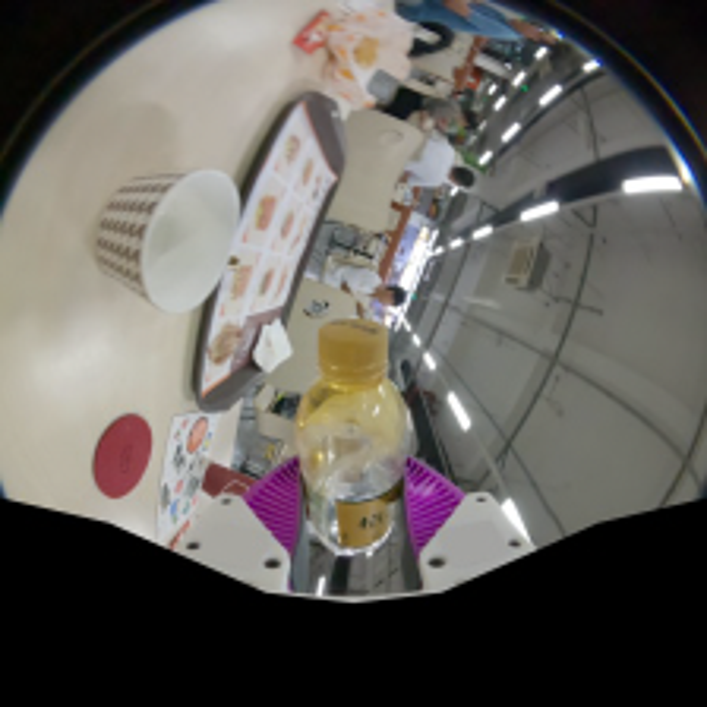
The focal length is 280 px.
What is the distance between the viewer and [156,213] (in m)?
0.083

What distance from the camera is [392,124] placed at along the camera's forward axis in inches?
20.96

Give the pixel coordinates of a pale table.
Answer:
[96,127]

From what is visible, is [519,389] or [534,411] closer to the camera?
[534,411]

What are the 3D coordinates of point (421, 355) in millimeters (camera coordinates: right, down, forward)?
(1962, 90, 8041)

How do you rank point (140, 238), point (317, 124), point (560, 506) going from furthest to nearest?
point (560, 506), point (317, 124), point (140, 238)

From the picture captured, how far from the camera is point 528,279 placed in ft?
12.226

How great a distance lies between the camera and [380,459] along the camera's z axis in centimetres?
10.1

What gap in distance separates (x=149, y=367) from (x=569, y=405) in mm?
3711

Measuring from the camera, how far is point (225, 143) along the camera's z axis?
0.153 metres

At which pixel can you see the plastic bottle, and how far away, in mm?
(348,427), 98 mm

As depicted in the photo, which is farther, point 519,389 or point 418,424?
point 418,424

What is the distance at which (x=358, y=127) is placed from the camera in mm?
533

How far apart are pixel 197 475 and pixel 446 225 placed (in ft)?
27.179

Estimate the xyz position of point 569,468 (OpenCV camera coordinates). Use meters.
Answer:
(2.451, 1.334, 2.175)

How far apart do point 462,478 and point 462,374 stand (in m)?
2.231

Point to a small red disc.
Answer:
(127, 452)

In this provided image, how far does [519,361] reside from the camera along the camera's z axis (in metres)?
3.869

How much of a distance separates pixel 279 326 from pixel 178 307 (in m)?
0.364

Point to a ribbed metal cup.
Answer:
(134, 228)

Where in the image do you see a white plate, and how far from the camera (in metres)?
(184, 231), 0.109 metres

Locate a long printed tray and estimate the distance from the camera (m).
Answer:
[279, 222], 0.324 m

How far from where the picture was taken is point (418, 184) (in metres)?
1.851
